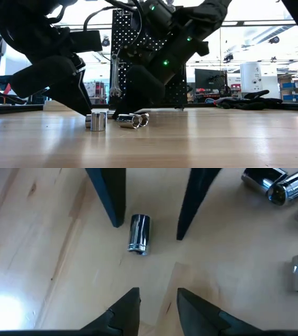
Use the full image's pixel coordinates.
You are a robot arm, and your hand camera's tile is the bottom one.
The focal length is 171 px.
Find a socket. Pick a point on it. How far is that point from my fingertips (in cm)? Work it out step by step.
Where the fingertips would meet: pixel (159, 294), depth: about 11.0 cm
Socket: pixel (139, 233), depth: about 12.5 cm
Forward = object depth - fingertip depth = 12.5 - 11.0 = 1.5 cm
Right of the fingertips: about -1.3 cm
Down from the fingertips: about -4.2 cm
Distance = sqrt(forward^2 + right^2 + down^2) = sqrt(1.5^2 + (-1.3)^2 + (-4.2)^2) = 4.6 cm
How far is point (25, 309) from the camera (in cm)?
15.5
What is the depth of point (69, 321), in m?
0.140
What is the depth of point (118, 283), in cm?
13.5
